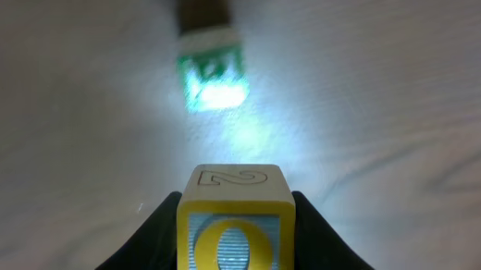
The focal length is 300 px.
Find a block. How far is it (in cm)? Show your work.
Pixel: (237, 205)
Edges: (177, 217), (294, 217)
Size in the image = 294 - 177 = 117 px
Physical size ~ 2.8 cm
Depth = focal length * physical size / size in the image = 300 * 2.8 / 117 = 7.2 cm
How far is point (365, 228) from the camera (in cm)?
24.8
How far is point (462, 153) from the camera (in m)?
0.216
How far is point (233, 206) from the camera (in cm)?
7.2
